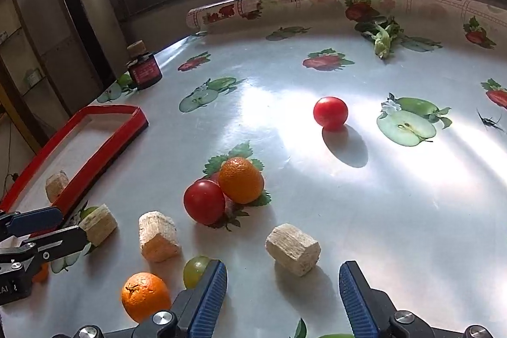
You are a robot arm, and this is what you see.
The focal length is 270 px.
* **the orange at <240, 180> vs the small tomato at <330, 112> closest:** the orange
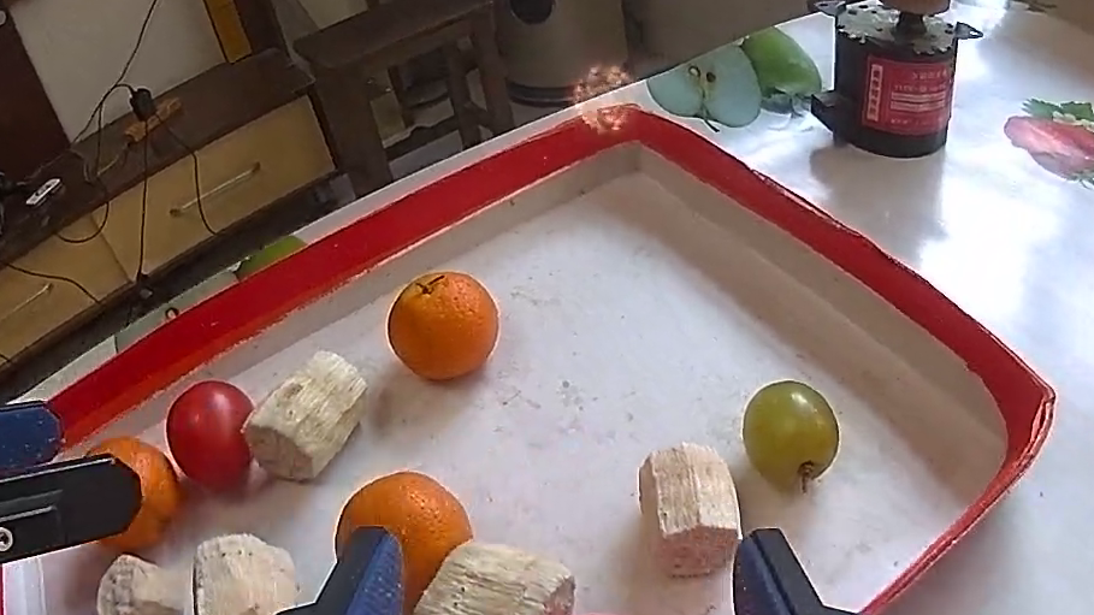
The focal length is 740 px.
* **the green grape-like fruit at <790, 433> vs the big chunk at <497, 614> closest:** the big chunk
